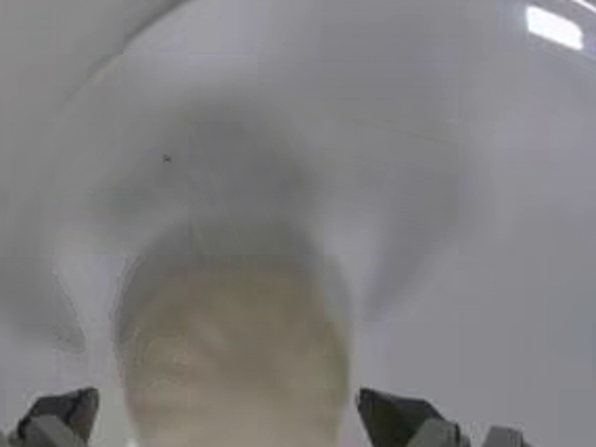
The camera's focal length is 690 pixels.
the spot at <59, 168> distance from viewpoint:
0.229 m.
the spot at <559, 159> distance from viewpoint:
0.288 m.
the spot at <410, 299> distance from viewpoint:
0.275 m.
the spot at <576, 278> distance from viewpoint:
0.291 m.
the spot at <594, 199> distance from viewpoint:
0.292 m.
the spot at <594, 115> distance from viewpoint:
0.285 m.
spatial distance the spot at <410, 299> to the spot at <364, 308>:
0.019 m.
the spot at <59, 168> ↔ the spot at <594, 115> distance:
0.205 m.
